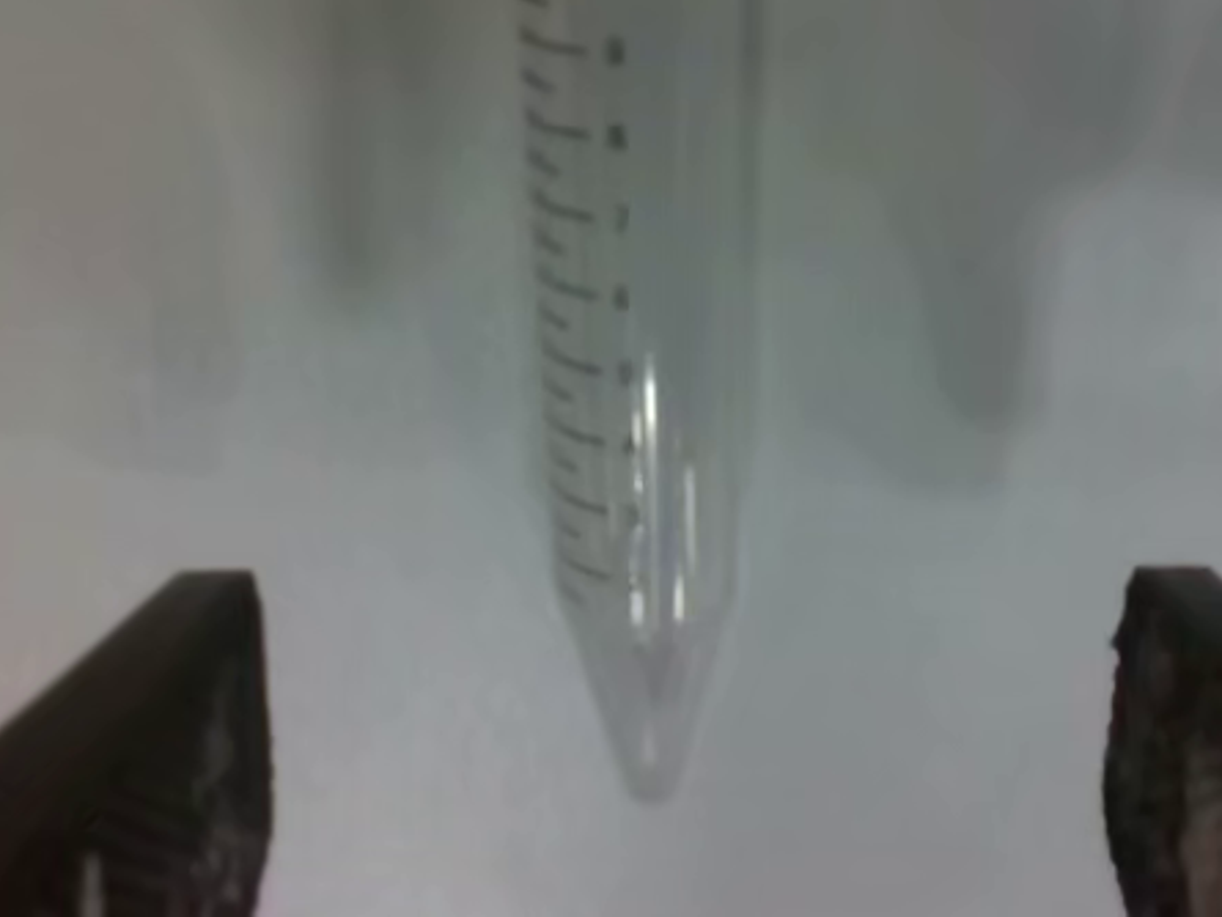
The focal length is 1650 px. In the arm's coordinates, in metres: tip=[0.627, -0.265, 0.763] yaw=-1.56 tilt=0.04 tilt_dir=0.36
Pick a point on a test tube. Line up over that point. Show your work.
Test tube: at (635, 231)
Going straight down, the gripper lands at: (676, 445)
Gap right in the image ≈ -0.004 m
Gap up in the image ≈ 0.021 m
Image right, in the arm's axes = (cos(yaw), sin(yaw)) = (cos(-1.56), sin(-1.56)) = (0.011, -1.000)
Image up, in the arm's axes = (-sin(yaw), cos(yaw)) = (1.000, 0.011)
Move = gap right · image right + gap up · image up = -0.004 · (0.011, -1.000) + 0.021 · (1.000, 0.011) = (0.021, 0.004) m
Target = tip + move = (0.627, -0.265) + (0.021, 0.004) = (0.648, -0.261) m
Distance to move = √(0.021² + 0.004²) = 0.021 m
Lined up to begin with (within 0.02 m)? 0.021 ≥ 0.02, so no
